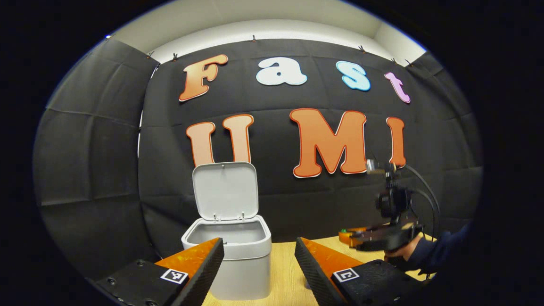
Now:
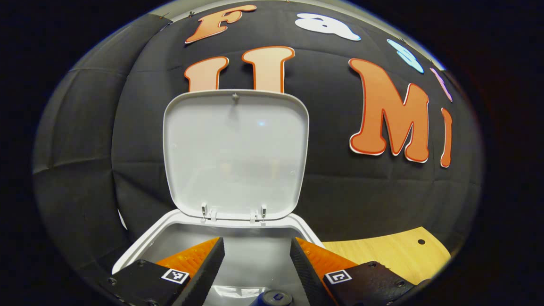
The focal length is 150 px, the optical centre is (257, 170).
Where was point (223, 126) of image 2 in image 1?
[219, 178]
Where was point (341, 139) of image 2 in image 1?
[287, 171]
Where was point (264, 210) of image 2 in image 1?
[243, 214]
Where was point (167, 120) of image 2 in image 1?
[194, 179]
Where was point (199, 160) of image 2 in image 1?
[211, 193]
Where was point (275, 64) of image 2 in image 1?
[242, 130]
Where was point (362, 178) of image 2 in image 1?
[309, 192]
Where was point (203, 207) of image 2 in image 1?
[214, 215]
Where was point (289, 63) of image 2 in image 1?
[250, 127]
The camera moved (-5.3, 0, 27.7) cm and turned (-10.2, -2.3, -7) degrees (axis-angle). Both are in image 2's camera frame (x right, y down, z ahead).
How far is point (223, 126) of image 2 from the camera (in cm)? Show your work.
In image 1: (219, 178)
Lens distortion: too large to triangulate
Depth by eye ≈ 19.1 cm
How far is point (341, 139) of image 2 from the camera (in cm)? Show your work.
In image 1: (287, 171)
Lens distortion: too large to triangulate
Depth by eye ≈ 32.8 cm
